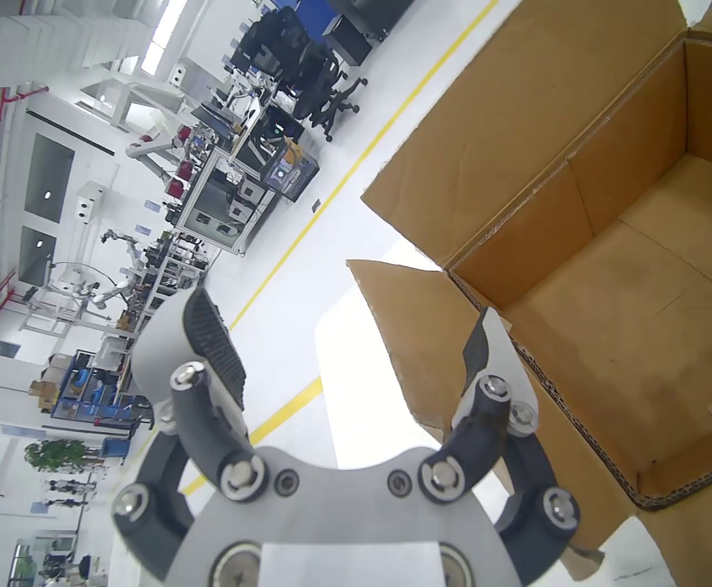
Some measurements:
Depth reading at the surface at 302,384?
about 167 cm

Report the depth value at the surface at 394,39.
about 250 cm

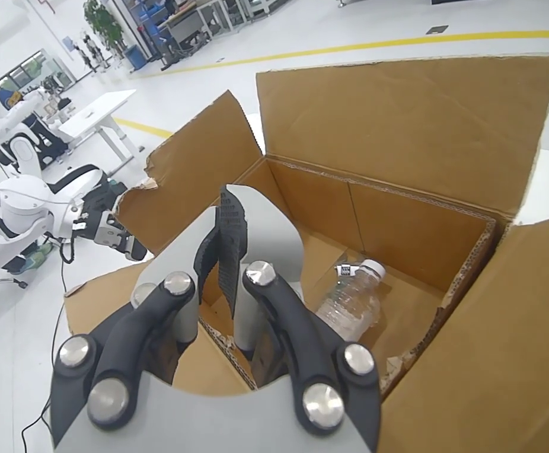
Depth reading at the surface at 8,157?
about 166 cm

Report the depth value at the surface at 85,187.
about 196 cm

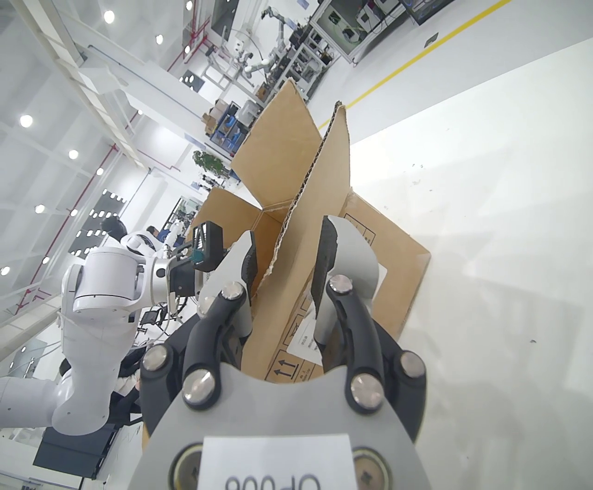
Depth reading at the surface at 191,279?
about 35 cm

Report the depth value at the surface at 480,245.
about 24 cm

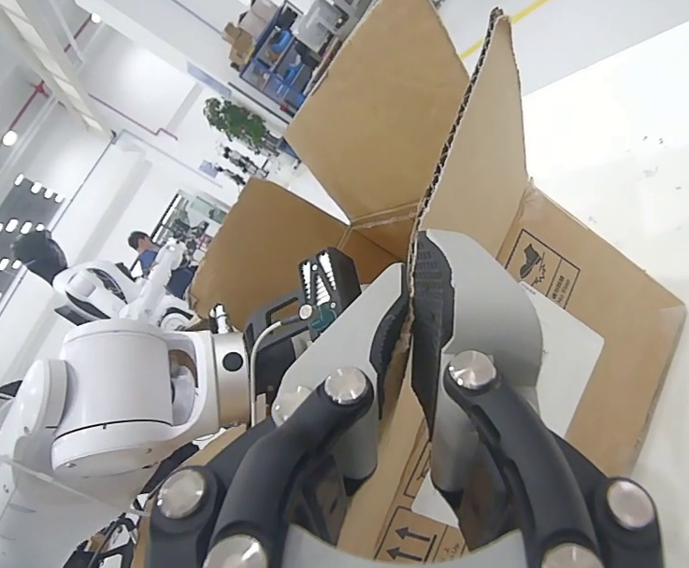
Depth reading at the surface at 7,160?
about 754 cm

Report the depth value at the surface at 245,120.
about 714 cm

